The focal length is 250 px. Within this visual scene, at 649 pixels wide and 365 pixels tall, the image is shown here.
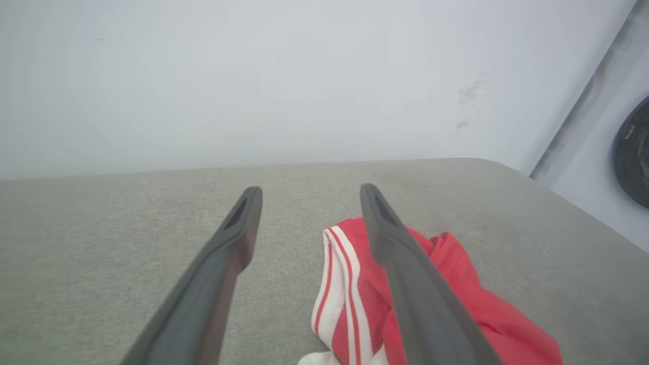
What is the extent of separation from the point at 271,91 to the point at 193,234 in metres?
0.352

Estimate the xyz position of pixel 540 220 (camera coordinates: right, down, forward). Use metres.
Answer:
(0.347, 0.072, 0.380)

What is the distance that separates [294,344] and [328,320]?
0.101ft

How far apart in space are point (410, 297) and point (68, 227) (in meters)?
0.338

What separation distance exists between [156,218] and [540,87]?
105.2cm

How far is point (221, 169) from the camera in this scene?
38.7cm

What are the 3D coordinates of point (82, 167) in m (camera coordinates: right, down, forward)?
(-0.473, -0.016, 0.473)

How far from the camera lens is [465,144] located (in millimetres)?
778

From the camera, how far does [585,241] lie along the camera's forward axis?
1.168ft

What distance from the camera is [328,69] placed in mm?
529

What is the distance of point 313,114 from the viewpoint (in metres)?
0.569

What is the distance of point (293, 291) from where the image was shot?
21.7 centimetres

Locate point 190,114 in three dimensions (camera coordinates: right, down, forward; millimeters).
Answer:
(-259, -121, 488)

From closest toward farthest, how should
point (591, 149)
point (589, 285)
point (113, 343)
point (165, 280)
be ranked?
point (113, 343) → point (165, 280) → point (589, 285) → point (591, 149)

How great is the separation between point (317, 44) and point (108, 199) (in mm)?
435

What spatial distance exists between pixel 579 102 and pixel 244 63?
3.717 ft

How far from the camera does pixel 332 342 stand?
0.178 meters

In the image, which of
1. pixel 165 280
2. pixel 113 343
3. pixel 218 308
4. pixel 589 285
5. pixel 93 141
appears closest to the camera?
pixel 218 308

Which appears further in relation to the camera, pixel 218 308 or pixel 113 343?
pixel 113 343

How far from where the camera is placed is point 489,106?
0.727 meters

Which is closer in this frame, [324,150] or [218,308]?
[218,308]

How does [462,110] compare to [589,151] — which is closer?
[462,110]

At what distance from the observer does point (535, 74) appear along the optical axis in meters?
0.721
